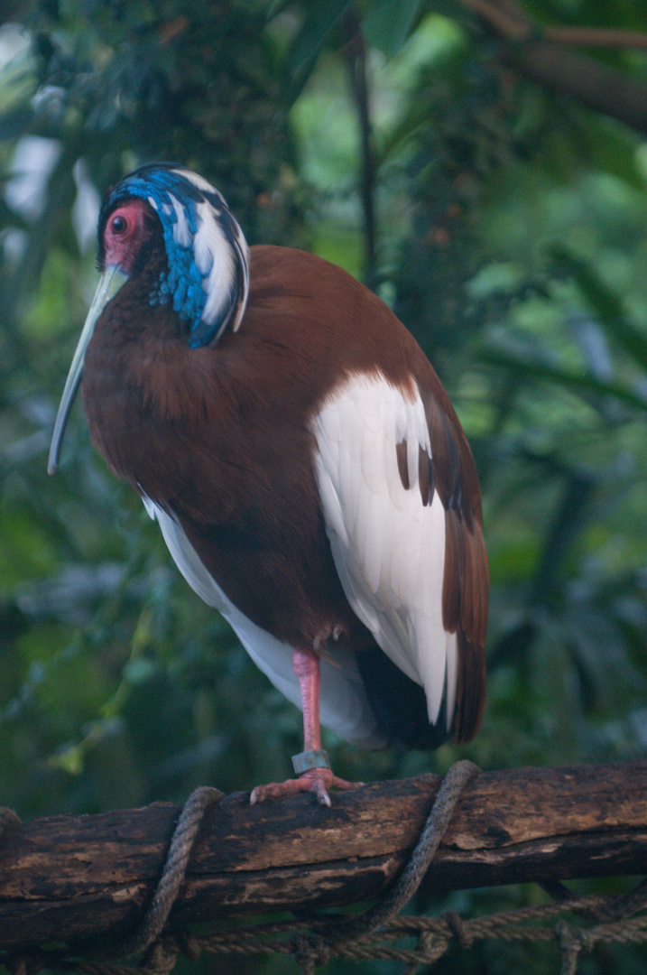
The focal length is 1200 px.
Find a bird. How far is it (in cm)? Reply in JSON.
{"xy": [288, 465], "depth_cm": 79.9}
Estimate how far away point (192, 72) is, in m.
1.066
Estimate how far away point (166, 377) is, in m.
0.772
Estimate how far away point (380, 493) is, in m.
0.834
